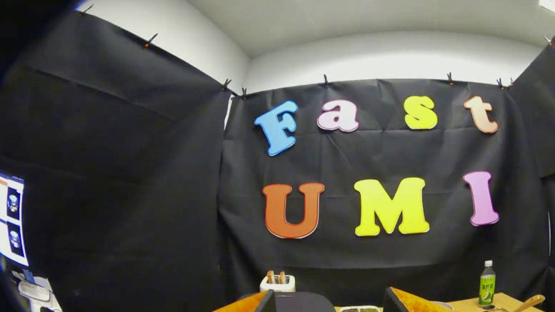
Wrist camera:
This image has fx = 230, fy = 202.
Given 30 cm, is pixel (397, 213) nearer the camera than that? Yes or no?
no
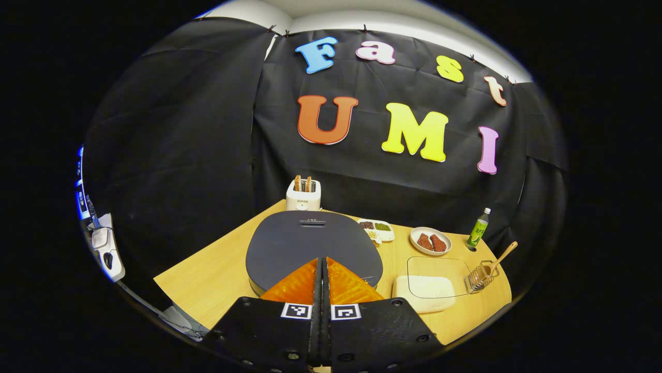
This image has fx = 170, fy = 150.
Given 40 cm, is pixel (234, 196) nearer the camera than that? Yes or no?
no
